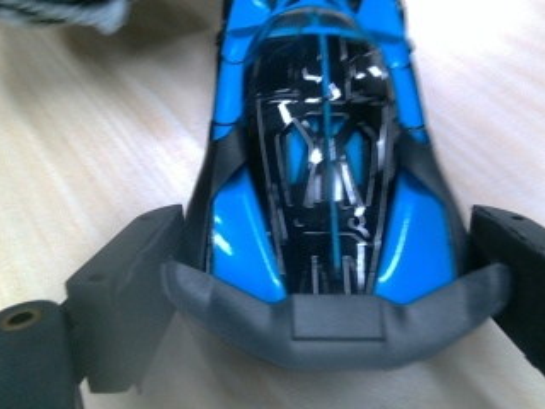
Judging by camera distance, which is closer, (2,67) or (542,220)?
(542,220)

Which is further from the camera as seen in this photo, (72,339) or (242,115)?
(242,115)

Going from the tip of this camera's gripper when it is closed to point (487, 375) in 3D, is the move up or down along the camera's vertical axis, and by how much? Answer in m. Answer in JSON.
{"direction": "down", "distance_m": 0.038}

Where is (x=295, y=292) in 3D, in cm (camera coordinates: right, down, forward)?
(0.4, 1.7, 7.1)

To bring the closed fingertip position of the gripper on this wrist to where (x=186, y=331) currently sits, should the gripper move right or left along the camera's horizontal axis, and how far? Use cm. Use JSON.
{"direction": "left", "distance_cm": 3.8}

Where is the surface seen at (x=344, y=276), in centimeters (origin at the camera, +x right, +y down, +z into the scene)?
(1.4, 1.4, 7.1)

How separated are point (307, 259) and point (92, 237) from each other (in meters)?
0.074

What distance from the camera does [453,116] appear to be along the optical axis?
136 millimetres

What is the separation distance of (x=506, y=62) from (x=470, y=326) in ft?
0.452

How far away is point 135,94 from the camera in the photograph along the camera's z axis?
0.474 feet

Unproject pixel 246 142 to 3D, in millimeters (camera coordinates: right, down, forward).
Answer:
(-6, -14, 85)

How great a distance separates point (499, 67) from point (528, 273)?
0.118 m

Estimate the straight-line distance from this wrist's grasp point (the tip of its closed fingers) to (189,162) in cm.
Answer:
5.0

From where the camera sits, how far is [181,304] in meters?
0.067

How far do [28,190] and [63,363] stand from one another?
0.093 metres

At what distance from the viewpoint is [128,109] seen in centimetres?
14.0

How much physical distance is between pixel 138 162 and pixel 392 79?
0.280ft

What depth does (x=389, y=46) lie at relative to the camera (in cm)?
10.5

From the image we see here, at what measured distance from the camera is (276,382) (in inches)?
3.64

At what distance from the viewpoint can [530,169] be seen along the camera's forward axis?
0.123 metres

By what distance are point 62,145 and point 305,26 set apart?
93mm

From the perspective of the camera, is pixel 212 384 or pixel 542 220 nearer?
pixel 212 384

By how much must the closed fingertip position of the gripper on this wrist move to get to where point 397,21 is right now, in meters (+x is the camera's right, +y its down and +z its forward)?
(0.025, -0.065, 0.003)

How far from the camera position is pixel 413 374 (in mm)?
92

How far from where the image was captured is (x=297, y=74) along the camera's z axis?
0.089 m

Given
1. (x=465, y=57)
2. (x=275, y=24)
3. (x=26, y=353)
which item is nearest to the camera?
(x=26, y=353)

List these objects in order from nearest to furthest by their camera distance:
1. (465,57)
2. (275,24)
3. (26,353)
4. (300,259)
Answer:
(26,353), (300,259), (275,24), (465,57)
